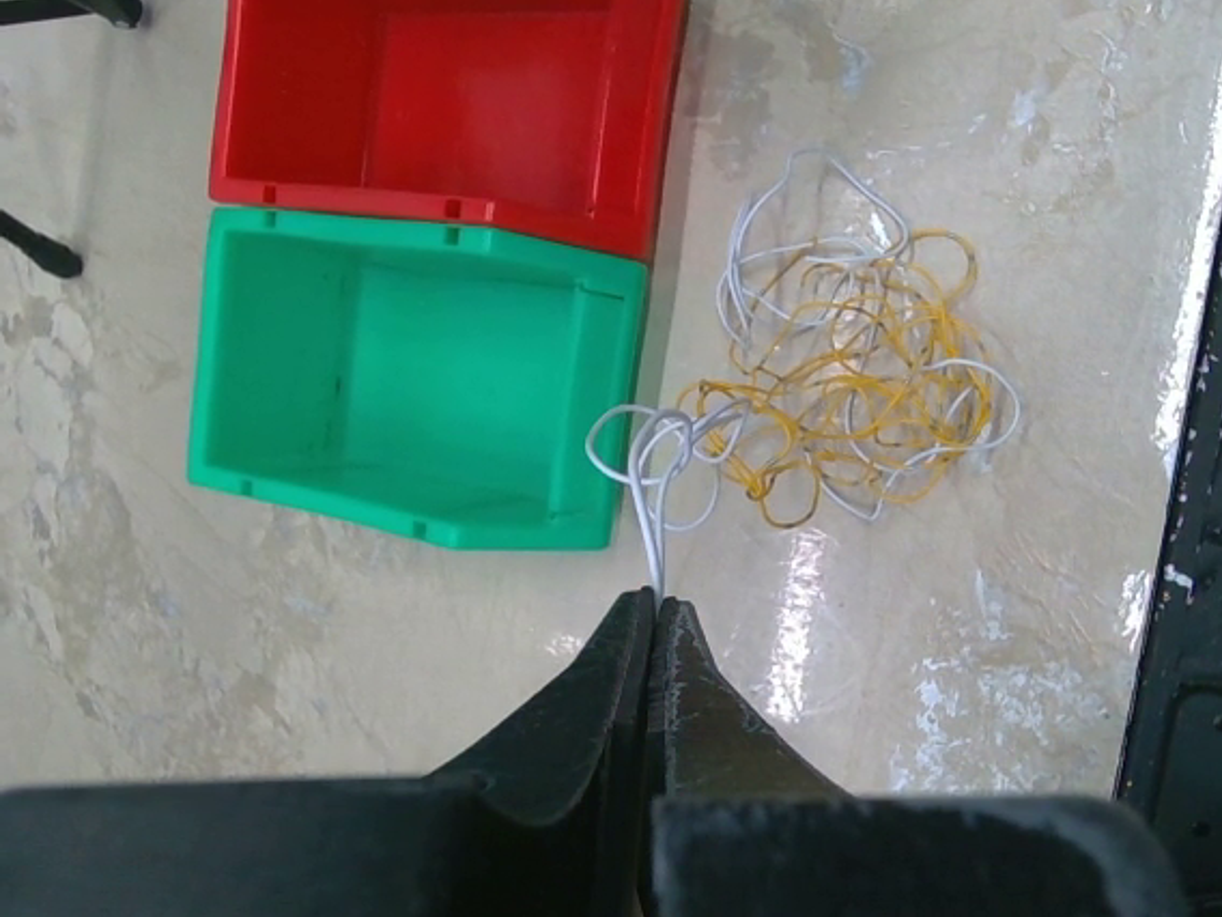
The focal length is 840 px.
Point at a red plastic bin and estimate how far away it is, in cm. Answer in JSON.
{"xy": [437, 87], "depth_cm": 39.5}
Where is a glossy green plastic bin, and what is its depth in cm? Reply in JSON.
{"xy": [409, 377], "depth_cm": 41.1}
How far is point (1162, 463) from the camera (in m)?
0.306
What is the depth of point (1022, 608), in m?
0.326
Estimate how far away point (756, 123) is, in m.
0.350
